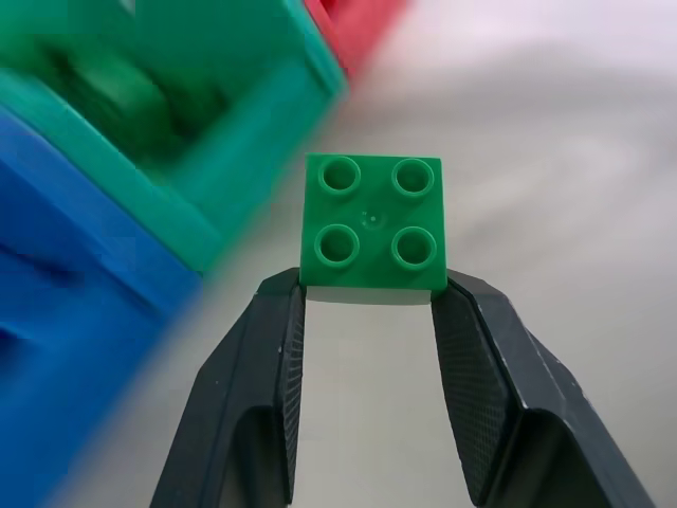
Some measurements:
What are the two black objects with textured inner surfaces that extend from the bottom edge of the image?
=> Gripper fingers
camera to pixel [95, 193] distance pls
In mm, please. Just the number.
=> 123
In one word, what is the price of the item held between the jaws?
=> Unknown
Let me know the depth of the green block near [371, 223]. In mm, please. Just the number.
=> 92
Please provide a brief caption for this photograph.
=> Gripper holding a toy block
